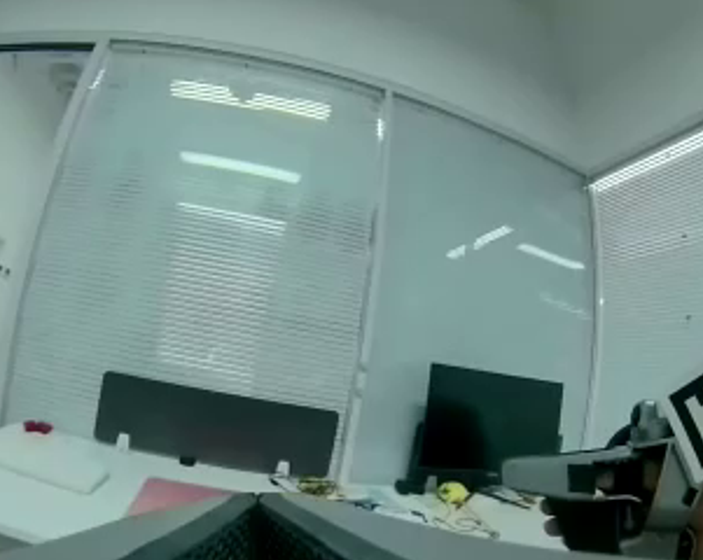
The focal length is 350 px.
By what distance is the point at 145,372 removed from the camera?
0.957 meters

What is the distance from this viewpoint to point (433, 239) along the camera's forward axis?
1.446 metres

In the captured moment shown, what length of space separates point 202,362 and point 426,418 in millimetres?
749

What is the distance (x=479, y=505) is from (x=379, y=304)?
0.778 metres

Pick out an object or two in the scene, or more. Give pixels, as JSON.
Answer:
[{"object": "desk mat", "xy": [181, 498]}]

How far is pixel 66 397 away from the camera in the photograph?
0.834 metres

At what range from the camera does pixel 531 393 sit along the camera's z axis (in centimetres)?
126.5

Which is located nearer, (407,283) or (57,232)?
(57,232)

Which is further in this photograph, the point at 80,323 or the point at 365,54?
the point at 365,54

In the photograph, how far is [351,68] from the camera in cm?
147.2

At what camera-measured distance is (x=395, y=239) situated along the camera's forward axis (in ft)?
4.538

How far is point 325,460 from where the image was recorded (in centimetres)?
107.7

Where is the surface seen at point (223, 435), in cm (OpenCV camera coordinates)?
(-38.2, 48.5, 97.3)

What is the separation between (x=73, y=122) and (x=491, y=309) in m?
1.796

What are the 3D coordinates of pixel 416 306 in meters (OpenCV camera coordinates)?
(0.246, 0.098, 1.357)

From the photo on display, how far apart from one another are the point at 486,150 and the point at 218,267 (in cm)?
133.6

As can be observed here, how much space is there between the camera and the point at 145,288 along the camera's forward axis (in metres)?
1.013

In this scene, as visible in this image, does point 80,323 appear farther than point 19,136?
No
